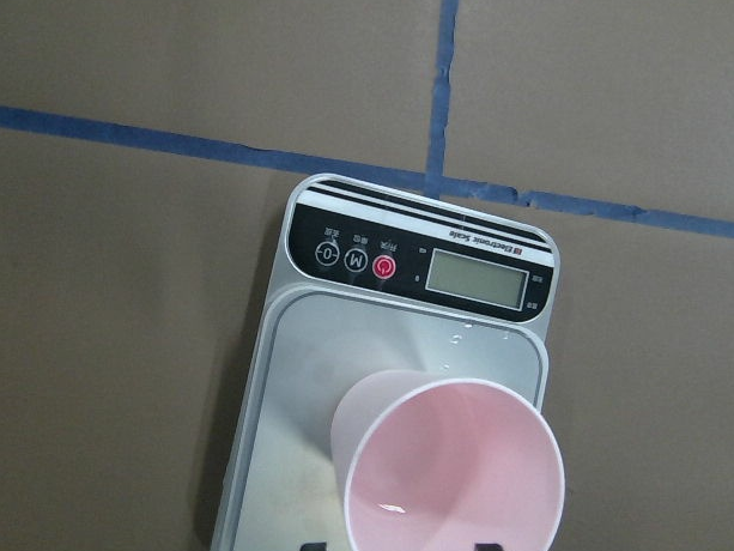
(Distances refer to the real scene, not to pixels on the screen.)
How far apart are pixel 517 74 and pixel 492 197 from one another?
0.233 feet

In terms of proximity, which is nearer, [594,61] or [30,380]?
[30,380]

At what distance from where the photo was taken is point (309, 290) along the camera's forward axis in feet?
0.836

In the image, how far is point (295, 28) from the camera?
0.943ft

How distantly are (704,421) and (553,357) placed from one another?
114 millimetres

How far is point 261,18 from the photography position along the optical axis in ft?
0.930

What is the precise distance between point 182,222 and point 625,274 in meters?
0.253

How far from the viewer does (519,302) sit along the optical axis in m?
0.294

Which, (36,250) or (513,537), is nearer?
(513,537)

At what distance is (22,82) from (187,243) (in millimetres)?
106

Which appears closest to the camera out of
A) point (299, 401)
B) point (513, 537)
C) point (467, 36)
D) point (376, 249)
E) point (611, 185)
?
point (513, 537)

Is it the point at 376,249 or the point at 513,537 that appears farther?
the point at 376,249

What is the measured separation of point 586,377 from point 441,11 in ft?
0.733

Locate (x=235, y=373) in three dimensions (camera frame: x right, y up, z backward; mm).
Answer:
(-67, -49, -282)

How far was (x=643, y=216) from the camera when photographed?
1.098 ft

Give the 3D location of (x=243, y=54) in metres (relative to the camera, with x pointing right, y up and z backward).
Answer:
(-0.062, 0.112, -0.282)

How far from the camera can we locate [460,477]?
24.6 cm

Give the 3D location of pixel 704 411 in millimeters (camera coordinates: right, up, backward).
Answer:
(210, -84, -346)

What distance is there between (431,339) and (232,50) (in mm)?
175

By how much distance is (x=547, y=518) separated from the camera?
0.198m

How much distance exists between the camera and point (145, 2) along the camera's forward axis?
0.889 feet

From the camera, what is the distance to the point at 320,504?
0.258 metres

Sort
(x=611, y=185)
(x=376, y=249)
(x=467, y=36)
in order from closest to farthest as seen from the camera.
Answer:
(x=376, y=249) < (x=467, y=36) < (x=611, y=185)
